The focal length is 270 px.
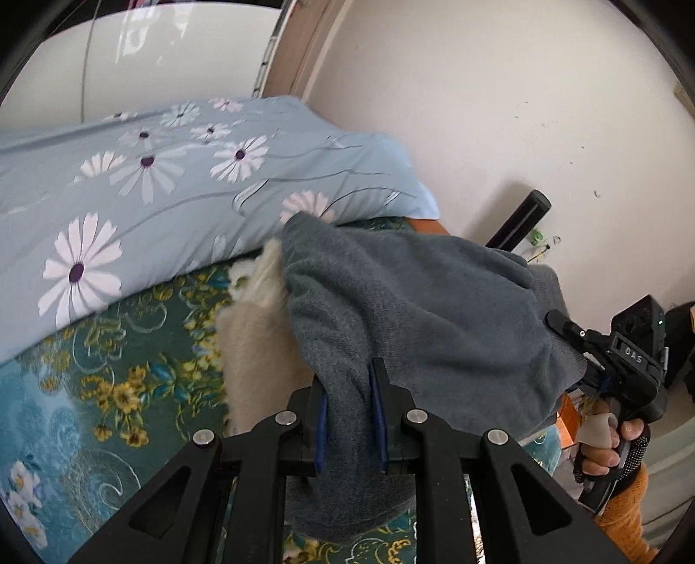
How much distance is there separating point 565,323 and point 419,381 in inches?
6.26

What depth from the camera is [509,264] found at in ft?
0.668

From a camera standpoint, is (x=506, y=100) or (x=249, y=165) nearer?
(x=249, y=165)

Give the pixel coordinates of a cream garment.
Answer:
(256, 339)

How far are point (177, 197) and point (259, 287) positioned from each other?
378 mm

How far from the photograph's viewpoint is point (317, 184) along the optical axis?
518mm

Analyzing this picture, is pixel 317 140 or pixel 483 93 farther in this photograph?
pixel 483 93

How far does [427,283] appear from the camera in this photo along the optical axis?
0.582 feet

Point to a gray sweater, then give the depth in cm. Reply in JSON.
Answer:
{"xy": [417, 304], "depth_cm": 16.2}

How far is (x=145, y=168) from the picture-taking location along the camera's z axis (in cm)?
39.8

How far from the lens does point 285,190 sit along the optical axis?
1.607 ft

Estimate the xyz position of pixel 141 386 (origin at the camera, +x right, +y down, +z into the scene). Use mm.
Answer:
(-286, 124, 278)

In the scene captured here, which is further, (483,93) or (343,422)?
(483,93)

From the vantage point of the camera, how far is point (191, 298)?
1.262 feet

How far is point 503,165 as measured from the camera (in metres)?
1.163

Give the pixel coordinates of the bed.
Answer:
(87, 391)

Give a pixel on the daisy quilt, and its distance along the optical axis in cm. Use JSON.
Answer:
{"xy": [152, 174], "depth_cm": 40.3}

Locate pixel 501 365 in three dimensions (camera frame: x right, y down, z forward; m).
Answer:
(0.106, 0.046, 0.156)

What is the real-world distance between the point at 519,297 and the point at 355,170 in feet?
1.641

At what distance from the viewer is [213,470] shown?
0.056 metres

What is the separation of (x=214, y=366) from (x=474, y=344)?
13.19 inches
